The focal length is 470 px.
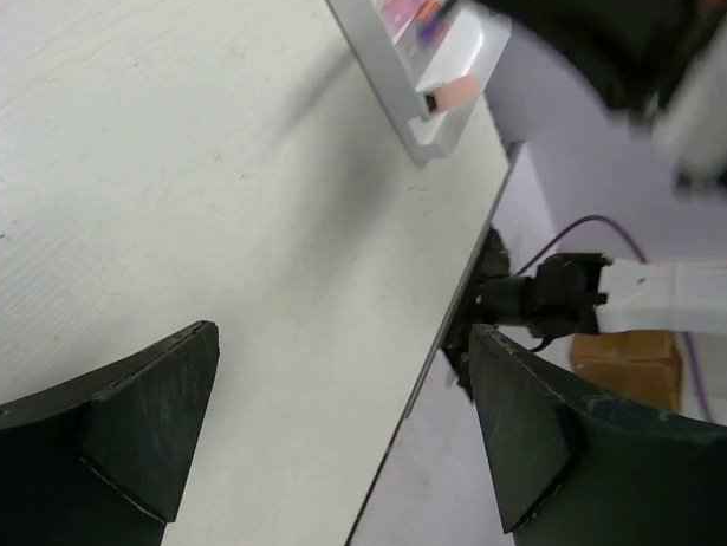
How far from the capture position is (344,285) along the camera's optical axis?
1.293 feet

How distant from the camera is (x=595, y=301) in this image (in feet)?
1.516

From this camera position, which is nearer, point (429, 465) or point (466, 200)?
point (429, 465)

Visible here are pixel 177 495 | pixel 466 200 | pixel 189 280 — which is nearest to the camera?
pixel 177 495

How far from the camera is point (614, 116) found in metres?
0.229

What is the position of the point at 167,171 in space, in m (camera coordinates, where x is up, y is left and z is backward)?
(0.060, 0.116, -0.272)

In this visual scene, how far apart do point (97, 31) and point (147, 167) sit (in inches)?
2.85

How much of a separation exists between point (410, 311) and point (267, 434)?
20.1cm

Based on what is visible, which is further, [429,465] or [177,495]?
[429,465]

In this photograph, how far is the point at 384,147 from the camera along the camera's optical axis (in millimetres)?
443

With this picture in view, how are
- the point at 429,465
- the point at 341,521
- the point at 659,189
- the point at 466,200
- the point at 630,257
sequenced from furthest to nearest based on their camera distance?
the point at 630,257, the point at 659,189, the point at 466,200, the point at 429,465, the point at 341,521

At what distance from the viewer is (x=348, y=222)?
15.75 inches

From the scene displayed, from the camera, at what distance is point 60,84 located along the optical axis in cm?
22.9

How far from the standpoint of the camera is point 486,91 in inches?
26.93

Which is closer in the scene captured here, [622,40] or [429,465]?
[622,40]

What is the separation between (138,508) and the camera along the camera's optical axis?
0.315 ft

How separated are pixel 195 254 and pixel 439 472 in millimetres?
374

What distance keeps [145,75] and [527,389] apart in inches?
10.58

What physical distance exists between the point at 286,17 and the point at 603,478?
1.216 feet

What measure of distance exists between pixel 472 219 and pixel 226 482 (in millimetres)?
420

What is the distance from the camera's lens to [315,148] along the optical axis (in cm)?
37.0

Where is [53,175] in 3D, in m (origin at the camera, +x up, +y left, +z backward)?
(0.048, 0.153, -0.226)

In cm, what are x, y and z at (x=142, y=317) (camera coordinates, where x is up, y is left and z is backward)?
(-2.5, 12.5, -25.9)
